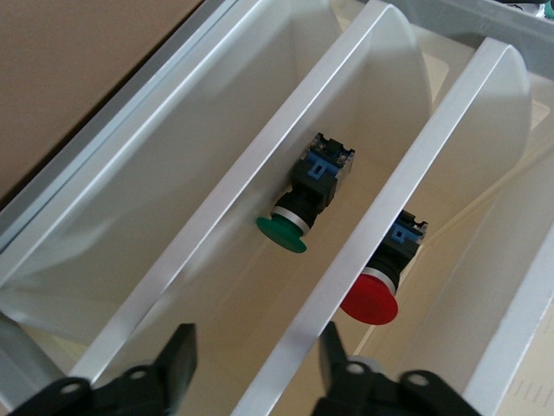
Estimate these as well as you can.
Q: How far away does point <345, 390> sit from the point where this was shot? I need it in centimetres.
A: approx. 10.1 centimetres
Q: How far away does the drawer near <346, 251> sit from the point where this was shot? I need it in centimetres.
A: approx. 14.7 centimetres
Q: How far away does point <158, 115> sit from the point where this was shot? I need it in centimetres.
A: approx. 18.7 centimetres
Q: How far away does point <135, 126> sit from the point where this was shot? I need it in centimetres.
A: approx. 18.1 centimetres
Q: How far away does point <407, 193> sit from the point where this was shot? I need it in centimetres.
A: approx. 15.4 centimetres
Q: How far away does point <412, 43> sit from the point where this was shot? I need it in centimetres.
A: approx. 19.4 centimetres
